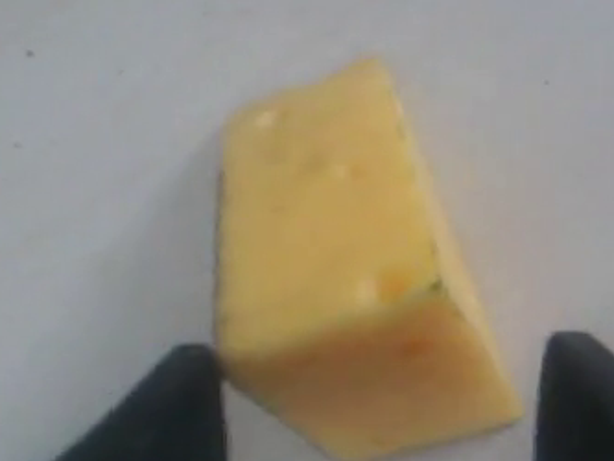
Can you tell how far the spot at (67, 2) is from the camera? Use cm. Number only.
21.9

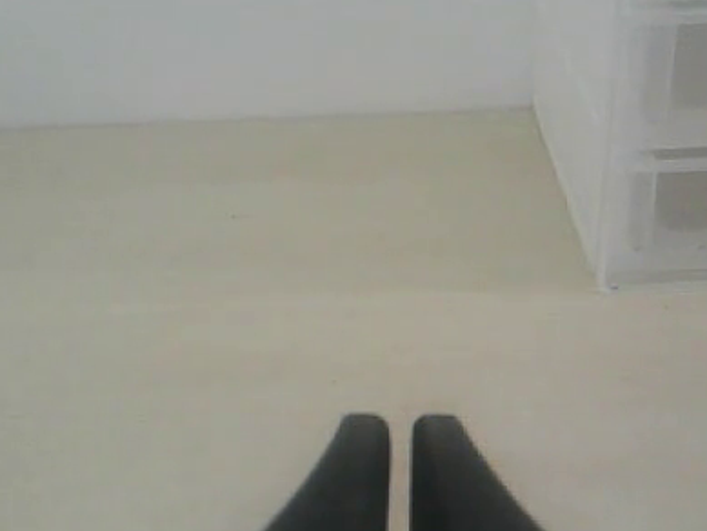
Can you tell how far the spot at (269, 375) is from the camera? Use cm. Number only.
44.3

